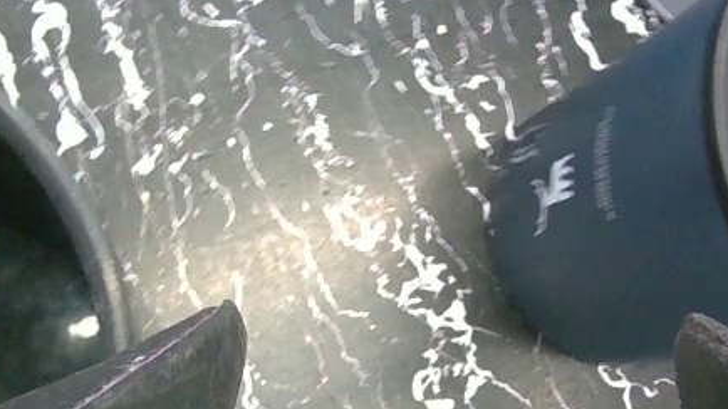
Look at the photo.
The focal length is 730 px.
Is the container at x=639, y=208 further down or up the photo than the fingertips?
up
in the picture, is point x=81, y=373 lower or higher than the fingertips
lower
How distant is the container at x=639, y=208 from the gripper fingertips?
24.6 centimeters
